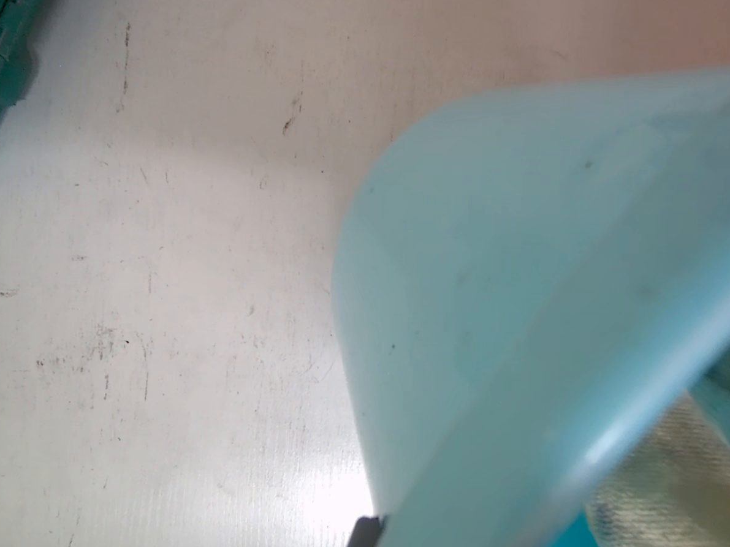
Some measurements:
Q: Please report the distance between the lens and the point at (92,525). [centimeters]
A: 25.2 centimeters
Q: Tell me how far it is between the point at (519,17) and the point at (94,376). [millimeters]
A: 336 millimeters
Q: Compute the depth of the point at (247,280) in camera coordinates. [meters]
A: 0.258 meters
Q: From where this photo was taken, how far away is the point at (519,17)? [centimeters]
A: 27.1 centimeters
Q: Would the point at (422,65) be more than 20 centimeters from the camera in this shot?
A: yes
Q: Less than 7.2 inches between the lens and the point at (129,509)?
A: no
